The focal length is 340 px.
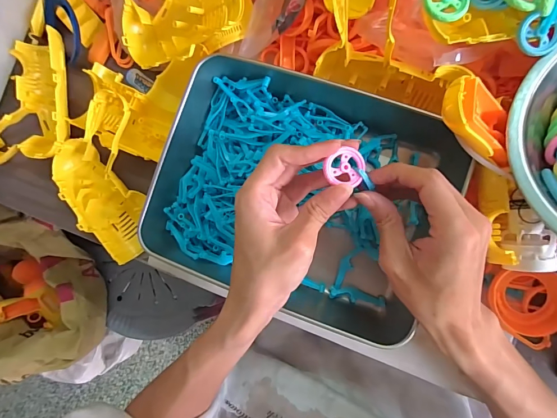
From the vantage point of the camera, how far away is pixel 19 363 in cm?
60.3

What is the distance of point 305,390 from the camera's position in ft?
1.26

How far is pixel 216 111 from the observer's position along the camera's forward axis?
13.29 inches

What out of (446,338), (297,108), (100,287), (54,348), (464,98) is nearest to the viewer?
(464,98)

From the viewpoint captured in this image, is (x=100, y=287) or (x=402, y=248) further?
(x=100, y=287)

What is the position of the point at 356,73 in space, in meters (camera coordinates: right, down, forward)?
(0.073, -0.126, 0.317)

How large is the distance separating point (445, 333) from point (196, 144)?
10.76 inches

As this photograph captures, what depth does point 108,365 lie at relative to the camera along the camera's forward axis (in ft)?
2.83

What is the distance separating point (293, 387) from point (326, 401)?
3.8cm

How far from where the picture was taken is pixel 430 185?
215 millimetres

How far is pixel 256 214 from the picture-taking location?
0.23 metres

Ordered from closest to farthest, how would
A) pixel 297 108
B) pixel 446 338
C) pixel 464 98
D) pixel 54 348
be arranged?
1. pixel 464 98
2. pixel 446 338
3. pixel 297 108
4. pixel 54 348

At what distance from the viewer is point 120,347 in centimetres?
89.2

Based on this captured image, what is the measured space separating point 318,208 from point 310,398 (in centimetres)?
25.4

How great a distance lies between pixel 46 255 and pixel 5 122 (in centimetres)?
36.2

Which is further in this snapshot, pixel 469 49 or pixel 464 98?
pixel 469 49

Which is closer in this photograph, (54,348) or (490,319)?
(490,319)

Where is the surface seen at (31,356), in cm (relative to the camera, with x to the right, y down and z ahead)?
(-43.6, 26.0, 59.8)

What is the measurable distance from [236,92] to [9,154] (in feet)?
0.84

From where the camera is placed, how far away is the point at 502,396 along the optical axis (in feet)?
0.81

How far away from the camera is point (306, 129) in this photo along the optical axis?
0.32 m

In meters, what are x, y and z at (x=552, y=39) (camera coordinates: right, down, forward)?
(0.194, -0.120, 0.240)

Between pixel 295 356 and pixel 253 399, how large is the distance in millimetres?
67
